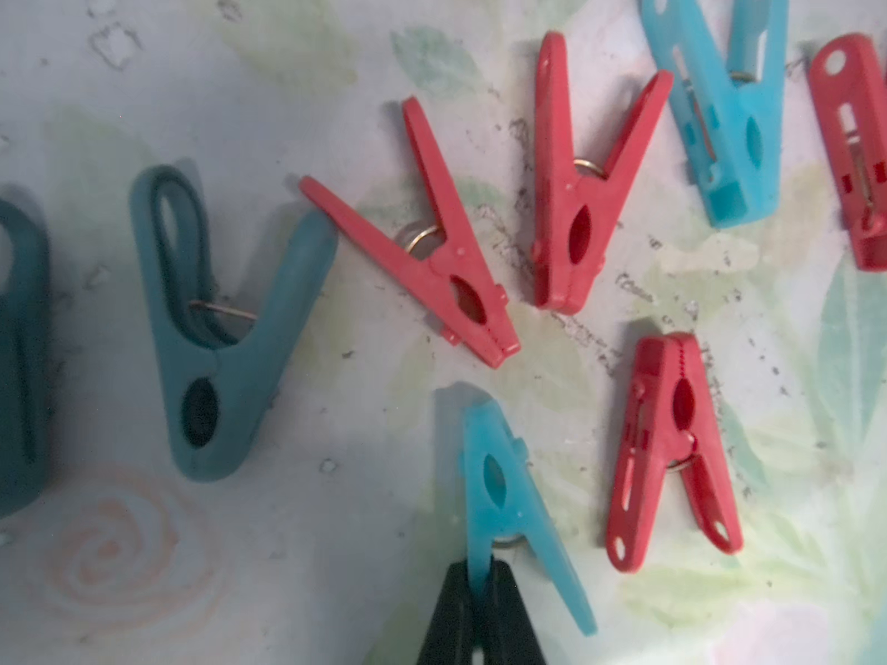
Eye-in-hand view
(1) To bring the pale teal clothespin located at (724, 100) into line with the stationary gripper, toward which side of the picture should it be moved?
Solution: left
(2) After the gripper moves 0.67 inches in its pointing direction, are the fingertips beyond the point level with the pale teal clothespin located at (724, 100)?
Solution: no
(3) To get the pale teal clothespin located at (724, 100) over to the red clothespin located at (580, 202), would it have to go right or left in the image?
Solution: left
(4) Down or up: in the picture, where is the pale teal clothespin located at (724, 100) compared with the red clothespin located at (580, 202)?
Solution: up
